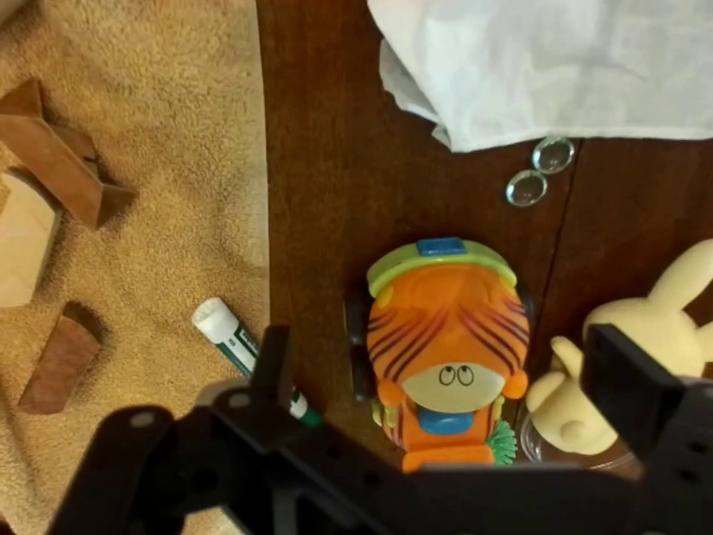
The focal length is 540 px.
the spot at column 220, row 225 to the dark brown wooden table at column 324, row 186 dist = 5.5 cm
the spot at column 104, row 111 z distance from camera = 22.4 cm
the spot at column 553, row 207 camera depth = 27.4 cm
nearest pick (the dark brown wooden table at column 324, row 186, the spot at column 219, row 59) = the spot at column 219, row 59
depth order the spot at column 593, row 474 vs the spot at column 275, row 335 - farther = the spot at column 275, row 335
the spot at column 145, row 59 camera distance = 21.3 cm
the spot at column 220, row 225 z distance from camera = 26.5 cm
